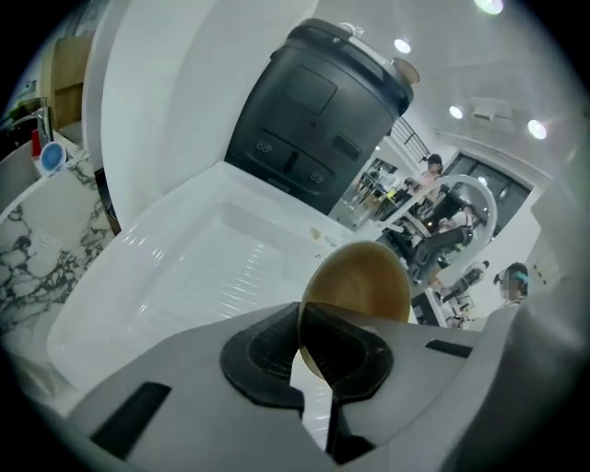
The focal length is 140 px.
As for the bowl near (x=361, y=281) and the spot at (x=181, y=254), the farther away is the spot at (x=181, y=254).
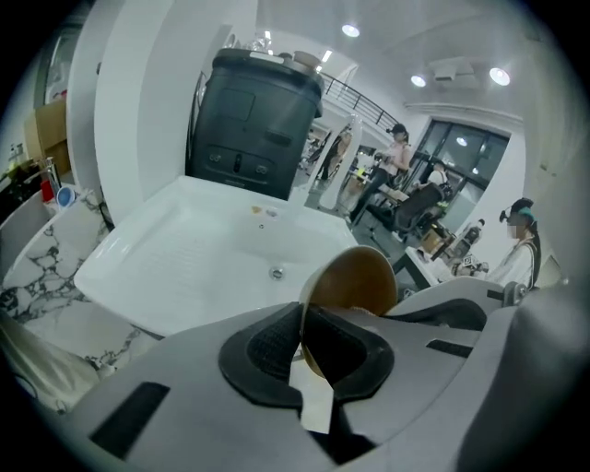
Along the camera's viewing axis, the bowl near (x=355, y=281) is 0.136 m out.
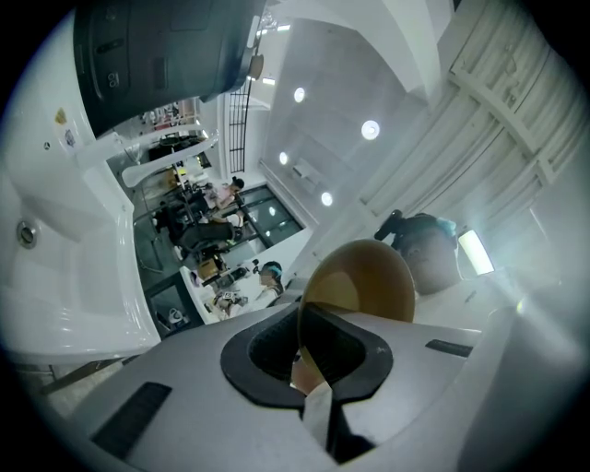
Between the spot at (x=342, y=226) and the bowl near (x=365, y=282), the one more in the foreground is the bowl near (x=365, y=282).
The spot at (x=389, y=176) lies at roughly 1.533 m from the camera.
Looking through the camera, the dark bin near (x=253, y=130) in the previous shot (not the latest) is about 0.505 m away.
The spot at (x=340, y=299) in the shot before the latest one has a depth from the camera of 0.136 m.
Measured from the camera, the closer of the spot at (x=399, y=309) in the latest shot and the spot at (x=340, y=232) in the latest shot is the spot at (x=399, y=309) in the latest shot.
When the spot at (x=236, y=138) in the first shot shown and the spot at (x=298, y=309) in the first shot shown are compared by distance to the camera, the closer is the spot at (x=298, y=309) in the first shot shown.
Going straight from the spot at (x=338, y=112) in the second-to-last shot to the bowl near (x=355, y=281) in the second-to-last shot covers 5.834 m.
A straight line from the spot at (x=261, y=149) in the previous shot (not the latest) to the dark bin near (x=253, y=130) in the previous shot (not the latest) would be 0.091 m long.
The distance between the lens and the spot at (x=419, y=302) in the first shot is 0.745 m.
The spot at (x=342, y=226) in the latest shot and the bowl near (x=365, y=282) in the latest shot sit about 2.366 m from each other.
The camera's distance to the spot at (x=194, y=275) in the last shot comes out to 0.834 m.
